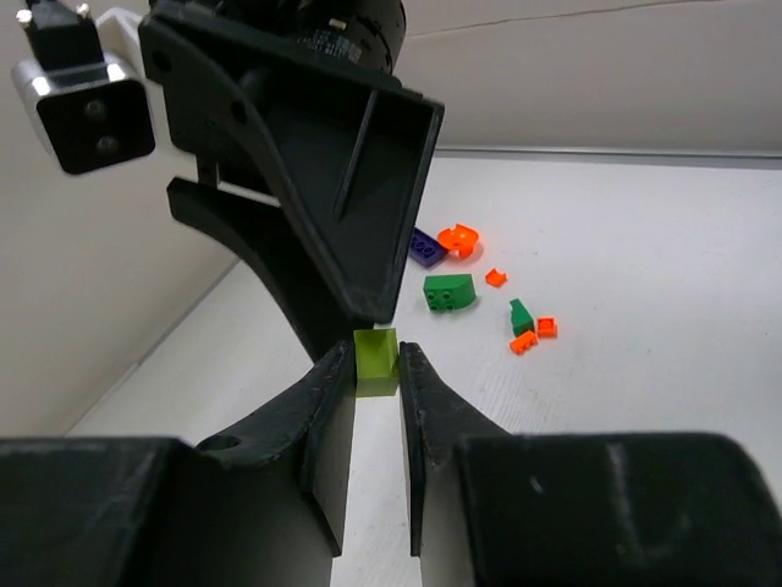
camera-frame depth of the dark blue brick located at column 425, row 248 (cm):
55.7
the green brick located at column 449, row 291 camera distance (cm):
47.8
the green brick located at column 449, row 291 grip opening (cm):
5.1
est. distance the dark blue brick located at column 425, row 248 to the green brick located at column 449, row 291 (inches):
3.8
